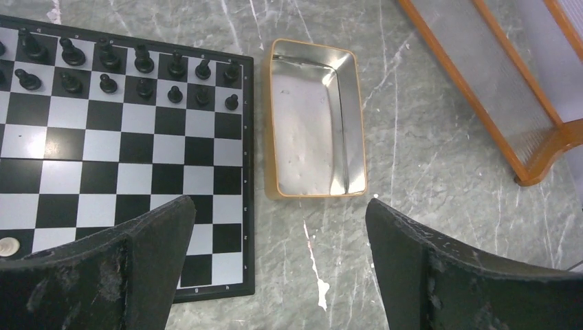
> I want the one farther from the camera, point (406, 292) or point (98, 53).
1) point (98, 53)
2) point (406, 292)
1
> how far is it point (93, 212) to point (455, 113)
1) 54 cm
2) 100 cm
1
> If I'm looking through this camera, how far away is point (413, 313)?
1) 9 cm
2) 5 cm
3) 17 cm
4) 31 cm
1
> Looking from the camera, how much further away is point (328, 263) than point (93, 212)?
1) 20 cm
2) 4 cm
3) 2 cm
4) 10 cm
4
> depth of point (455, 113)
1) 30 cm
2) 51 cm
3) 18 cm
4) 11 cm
2
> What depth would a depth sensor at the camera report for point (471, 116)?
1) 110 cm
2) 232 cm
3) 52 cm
3
